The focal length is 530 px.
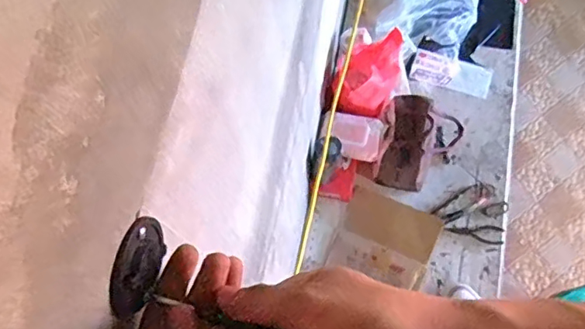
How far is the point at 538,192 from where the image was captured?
1949mm

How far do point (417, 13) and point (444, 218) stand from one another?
57.0cm

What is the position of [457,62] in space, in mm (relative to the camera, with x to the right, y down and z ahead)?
(447, -277, 1426)

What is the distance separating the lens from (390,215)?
1314 millimetres

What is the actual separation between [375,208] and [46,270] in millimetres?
1146

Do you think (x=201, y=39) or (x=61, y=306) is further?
(x=201, y=39)

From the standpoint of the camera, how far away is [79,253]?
0.771 feet

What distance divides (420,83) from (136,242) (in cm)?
124.6

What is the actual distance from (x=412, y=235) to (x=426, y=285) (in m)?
0.126

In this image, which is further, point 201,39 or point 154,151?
point 201,39

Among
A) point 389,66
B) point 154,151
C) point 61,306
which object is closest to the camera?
point 61,306

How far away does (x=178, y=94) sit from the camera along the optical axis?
32.2cm

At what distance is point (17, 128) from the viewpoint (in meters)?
0.181

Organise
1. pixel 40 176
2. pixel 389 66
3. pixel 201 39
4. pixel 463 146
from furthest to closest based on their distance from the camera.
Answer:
pixel 463 146 > pixel 389 66 > pixel 201 39 > pixel 40 176

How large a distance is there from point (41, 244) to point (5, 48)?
0.079m

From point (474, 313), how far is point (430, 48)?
1290 millimetres

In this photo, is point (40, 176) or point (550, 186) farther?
point (550, 186)

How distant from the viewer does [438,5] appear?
144.0 cm

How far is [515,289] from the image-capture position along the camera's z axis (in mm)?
1804

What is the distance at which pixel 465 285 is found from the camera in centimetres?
126.6

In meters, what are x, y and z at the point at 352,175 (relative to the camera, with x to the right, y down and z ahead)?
(0.149, 0.028, 1.303)

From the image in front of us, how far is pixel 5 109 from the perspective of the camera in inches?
6.82

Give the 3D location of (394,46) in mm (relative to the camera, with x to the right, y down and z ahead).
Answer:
(240, -276, 1236)
